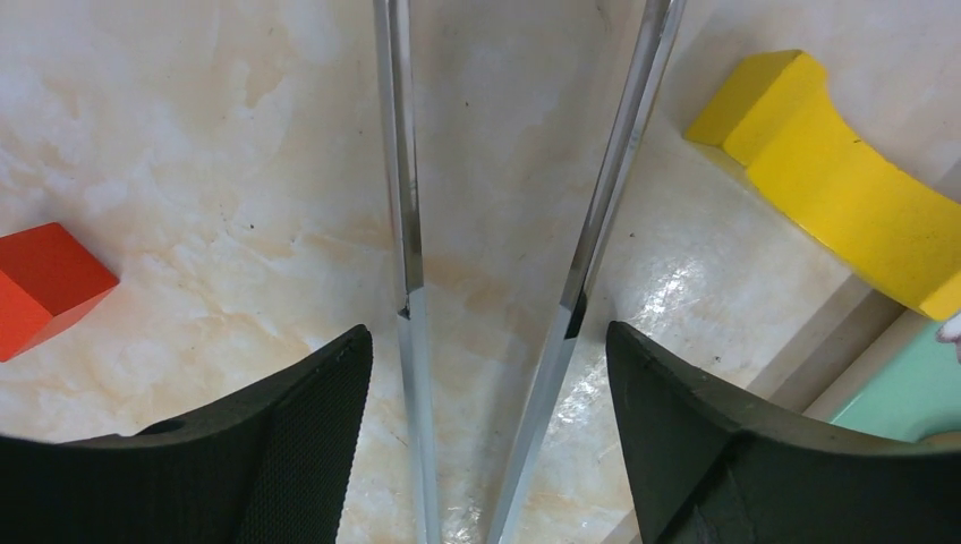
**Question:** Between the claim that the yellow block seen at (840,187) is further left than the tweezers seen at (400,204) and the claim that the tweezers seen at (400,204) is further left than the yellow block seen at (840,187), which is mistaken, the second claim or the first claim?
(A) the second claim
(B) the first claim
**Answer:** B

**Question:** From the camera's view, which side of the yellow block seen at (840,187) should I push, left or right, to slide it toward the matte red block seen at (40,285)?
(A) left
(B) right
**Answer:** B

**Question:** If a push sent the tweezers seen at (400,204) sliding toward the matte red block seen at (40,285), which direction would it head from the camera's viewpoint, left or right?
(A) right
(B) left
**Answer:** B

